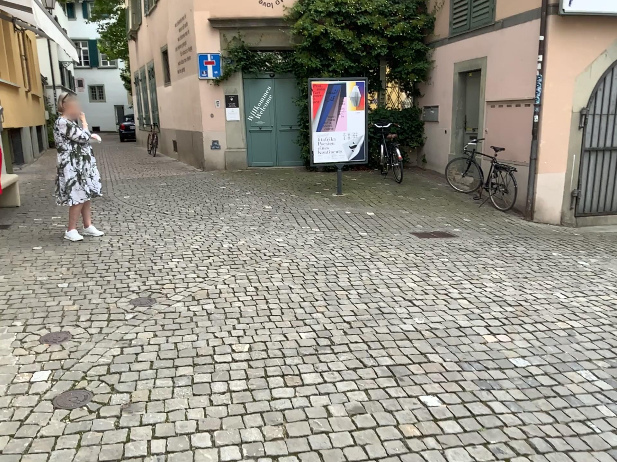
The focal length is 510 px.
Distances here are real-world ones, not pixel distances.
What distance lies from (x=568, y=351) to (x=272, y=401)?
2.02 metres

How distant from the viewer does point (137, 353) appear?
3064mm

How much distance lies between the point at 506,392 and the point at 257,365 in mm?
1378

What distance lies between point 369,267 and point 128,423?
2953mm

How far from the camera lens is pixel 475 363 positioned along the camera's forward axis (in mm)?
3090

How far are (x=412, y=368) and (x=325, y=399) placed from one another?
0.63 m

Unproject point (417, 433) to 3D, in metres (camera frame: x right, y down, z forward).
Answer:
(0.52, 0.93, 2.37)

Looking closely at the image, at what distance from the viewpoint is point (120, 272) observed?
4.55 meters

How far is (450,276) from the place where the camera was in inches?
186

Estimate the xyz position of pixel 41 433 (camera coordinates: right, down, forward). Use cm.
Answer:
(-117, 90, 229)

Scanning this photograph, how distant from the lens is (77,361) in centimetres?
295

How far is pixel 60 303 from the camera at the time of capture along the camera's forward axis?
3.80 meters

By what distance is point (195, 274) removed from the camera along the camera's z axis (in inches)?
178

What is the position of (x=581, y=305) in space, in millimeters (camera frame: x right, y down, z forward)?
(2231, 599, 4121)

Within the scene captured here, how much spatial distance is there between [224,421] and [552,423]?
1.60 meters

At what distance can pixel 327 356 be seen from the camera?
3098 mm

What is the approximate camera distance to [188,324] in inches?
137
